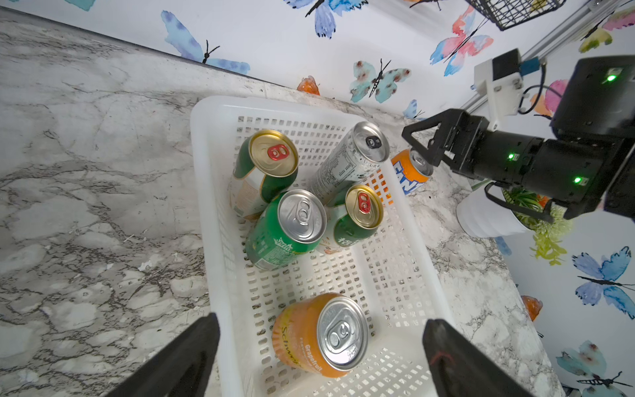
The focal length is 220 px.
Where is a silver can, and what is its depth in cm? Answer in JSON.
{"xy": [360, 153], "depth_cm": 25.1}
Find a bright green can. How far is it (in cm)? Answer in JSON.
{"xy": [287, 232], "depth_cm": 20.7}
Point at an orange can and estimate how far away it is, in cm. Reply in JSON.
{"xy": [320, 328], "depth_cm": 18.8}
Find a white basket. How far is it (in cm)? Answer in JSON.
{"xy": [382, 272], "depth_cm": 34.4}
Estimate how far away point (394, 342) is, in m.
0.319
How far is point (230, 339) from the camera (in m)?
0.168
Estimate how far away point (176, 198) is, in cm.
28.3
